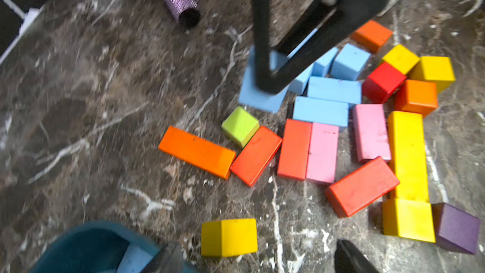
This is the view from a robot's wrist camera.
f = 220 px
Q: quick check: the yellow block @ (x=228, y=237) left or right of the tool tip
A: left
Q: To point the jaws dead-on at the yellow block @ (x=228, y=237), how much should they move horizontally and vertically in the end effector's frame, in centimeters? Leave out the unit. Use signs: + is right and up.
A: [-2.5, -9.4]
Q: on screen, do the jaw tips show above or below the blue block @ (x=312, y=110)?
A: Below.
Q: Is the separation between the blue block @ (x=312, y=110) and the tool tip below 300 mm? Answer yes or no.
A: Yes.
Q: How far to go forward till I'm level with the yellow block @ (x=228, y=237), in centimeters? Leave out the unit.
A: 7.8
